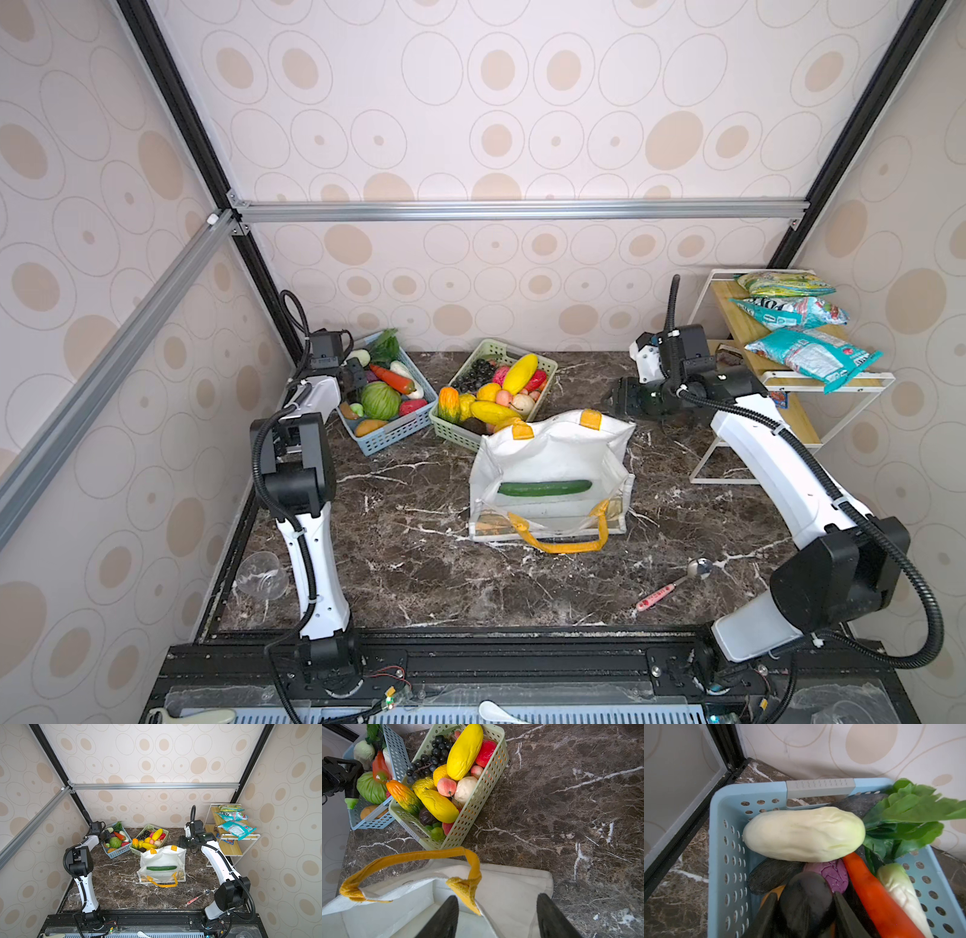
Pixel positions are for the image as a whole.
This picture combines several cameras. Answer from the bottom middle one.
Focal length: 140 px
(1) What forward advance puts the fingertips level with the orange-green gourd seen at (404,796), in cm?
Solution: About 27.1 centimetres.
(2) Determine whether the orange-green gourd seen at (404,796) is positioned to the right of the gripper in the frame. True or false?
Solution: False.
